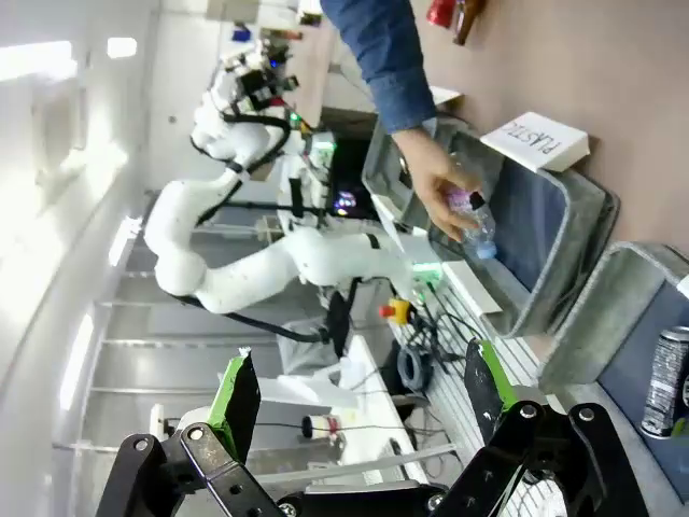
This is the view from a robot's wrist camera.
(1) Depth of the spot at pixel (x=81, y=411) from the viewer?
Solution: 243 centimetres
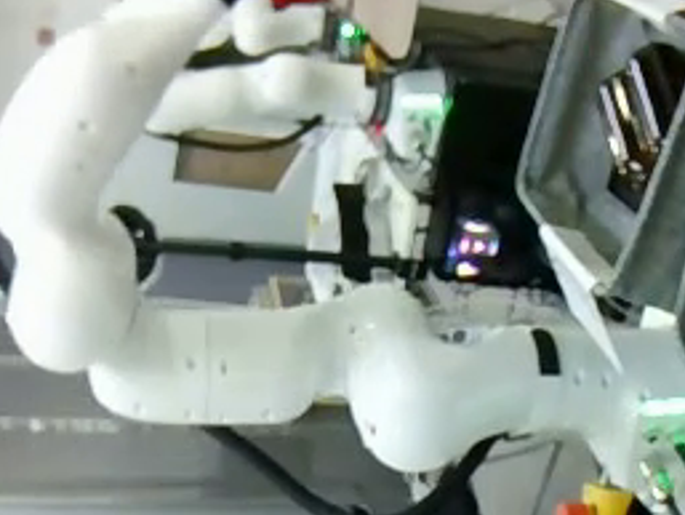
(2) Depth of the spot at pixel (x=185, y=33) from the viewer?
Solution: 81 centimetres
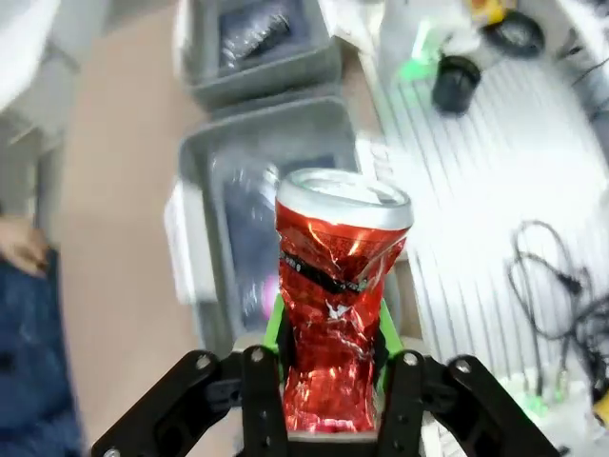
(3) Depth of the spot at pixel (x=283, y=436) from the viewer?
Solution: 8 centimetres
